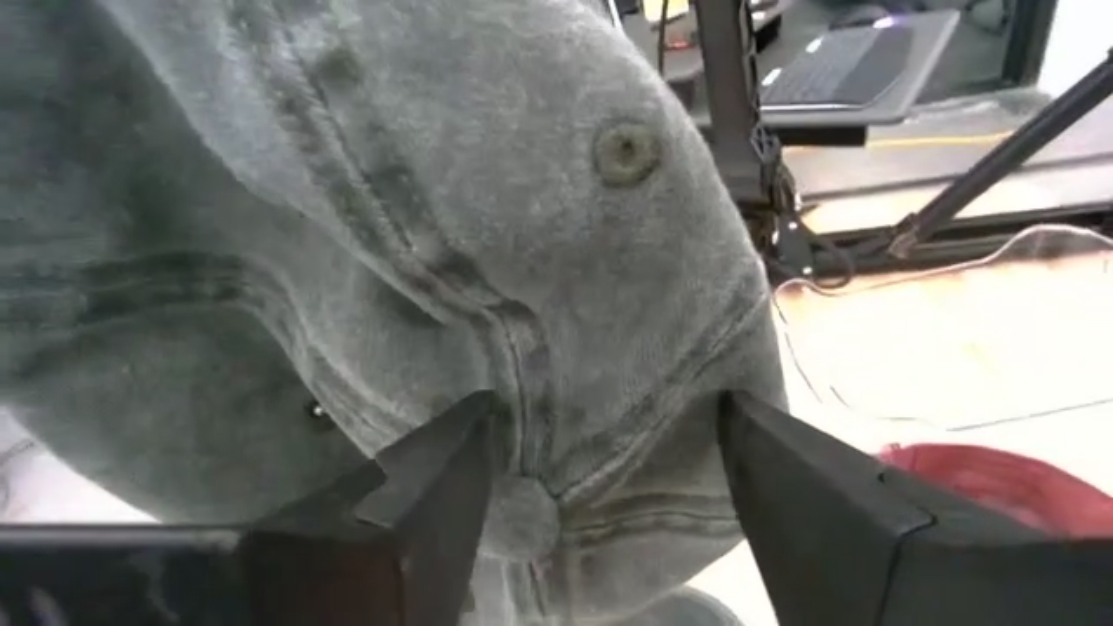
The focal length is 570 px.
Operator: Give the pixel coordinates of the top button. Not visible? Then just say not visible.
Robot: (628,152)
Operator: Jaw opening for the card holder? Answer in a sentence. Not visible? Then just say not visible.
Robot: not visible
